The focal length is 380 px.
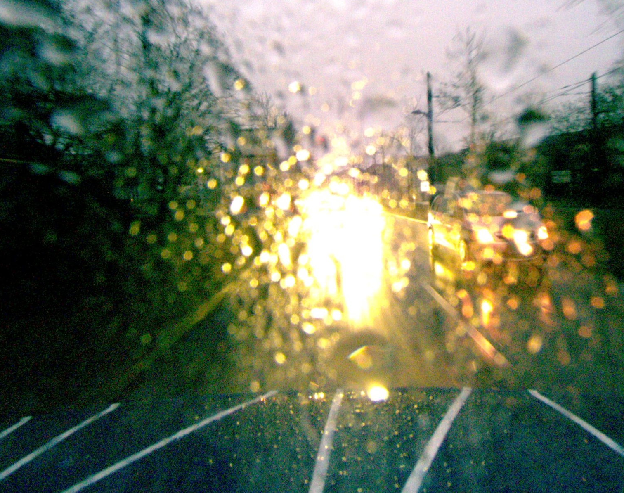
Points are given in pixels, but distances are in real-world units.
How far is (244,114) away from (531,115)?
22124 mm

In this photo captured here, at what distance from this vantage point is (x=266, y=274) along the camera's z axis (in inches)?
341

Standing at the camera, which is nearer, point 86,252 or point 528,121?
point 86,252

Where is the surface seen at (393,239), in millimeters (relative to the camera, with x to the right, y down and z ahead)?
(3099, -286, 13955)

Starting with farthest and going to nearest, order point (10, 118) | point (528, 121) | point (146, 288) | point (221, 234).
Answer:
point (528, 121) > point (221, 234) > point (10, 118) > point (146, 288)

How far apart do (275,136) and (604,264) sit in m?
16.1

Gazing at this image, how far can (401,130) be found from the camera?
997 inches

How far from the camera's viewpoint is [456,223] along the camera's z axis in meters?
8.31

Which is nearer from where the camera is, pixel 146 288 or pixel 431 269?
pixel 146 288

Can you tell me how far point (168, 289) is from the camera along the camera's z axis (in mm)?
6316

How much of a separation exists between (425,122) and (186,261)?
71.1 feet

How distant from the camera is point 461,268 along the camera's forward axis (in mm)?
8157

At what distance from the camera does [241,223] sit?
22235 millimetres

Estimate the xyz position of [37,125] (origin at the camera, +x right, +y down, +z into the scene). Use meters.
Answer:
(-5.74, -2.56, 8.13)

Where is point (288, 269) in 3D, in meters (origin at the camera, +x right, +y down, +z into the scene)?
(-0.52, 0.50, 9.04)

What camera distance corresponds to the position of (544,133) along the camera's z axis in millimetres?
24881

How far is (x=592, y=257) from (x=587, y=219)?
47.6 feet

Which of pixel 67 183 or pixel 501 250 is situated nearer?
pixel 501 250

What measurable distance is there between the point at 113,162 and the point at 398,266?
156 feet

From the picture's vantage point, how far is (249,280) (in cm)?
794

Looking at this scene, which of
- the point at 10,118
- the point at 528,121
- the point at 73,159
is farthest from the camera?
the point at 528,121

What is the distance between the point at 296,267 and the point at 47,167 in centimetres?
629

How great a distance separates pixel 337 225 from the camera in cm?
1677
